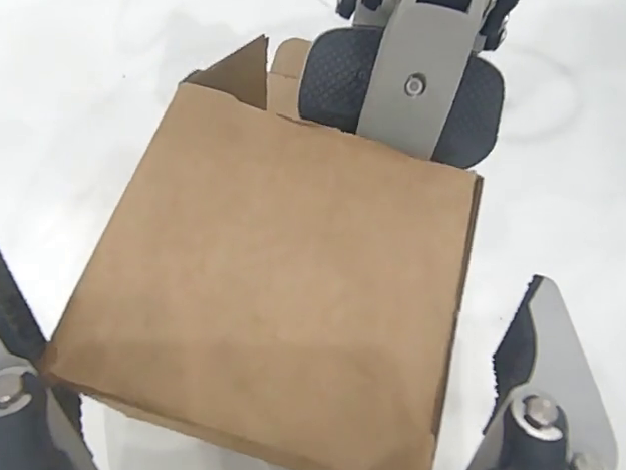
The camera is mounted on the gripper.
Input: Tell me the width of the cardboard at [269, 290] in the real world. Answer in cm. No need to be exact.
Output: 8cm, roughly.
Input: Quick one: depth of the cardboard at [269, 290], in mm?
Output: Approximately 104mm.
